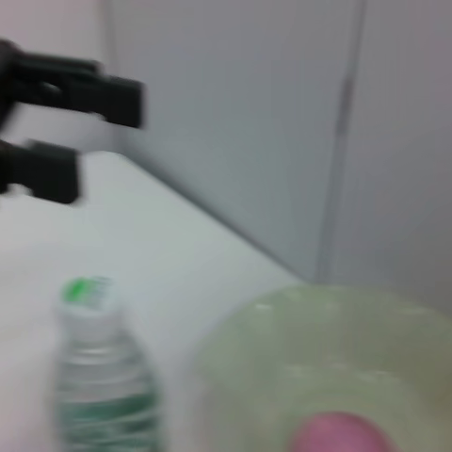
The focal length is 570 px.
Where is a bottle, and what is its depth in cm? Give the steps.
Location: (104, 397)
Endpoints: (57, 364), (148, 364)
Apparent span = 148 − 57 = 91 px
Real span ≈ 4.6 cm
Depth = focal length × real span ÷ apparent span = 570 × 4.6 ÷ 91 = 28.8 cm
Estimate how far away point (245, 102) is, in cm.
53.1
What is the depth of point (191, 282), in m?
0.554
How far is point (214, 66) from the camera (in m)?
0.552
